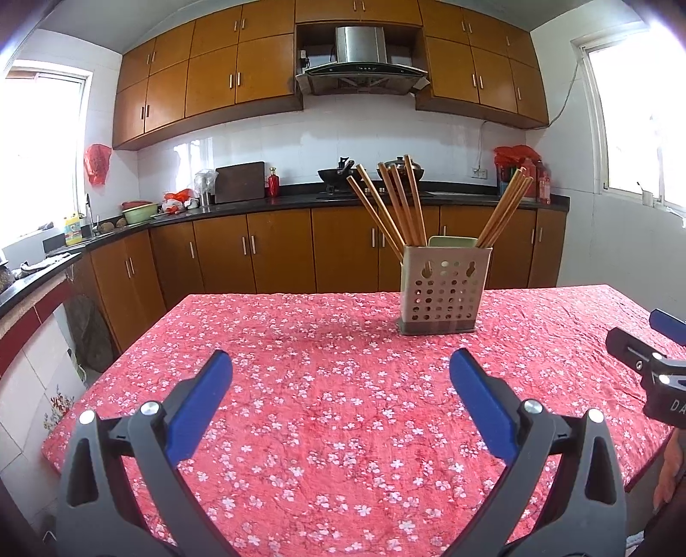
Find the dark kitchen counter. Give the pixel, then the depth in meters. Answer: 299,200, 1.5 metres
Is the surface at 245,178 nearer than 0.86 metres to the camera or not? Answer yes or no. Answer: No.
Point to the beige perforated utensil holder, then give the depth in meters. Answer: 441,291, 0.4 metres
Work out how far the surface at 139,310 is from the camera's viewpoint. No need to be exact. Answer: 1.3 metres.
